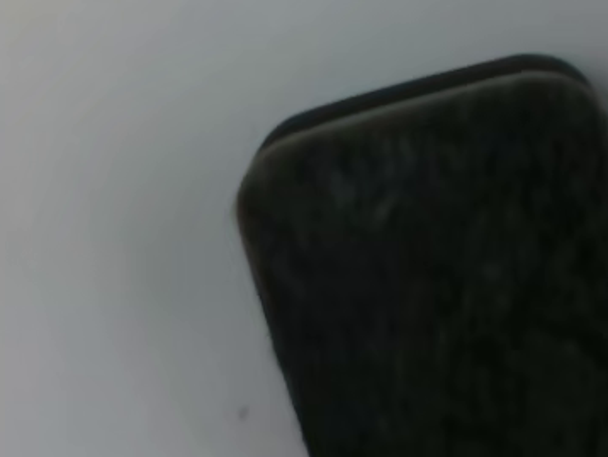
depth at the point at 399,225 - 13.2 cm
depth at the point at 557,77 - 12.9 cm
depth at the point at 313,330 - 13.7 cm
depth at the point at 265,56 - 14.6 cm
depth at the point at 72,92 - 15.1 cm
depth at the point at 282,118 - 14.9 cm
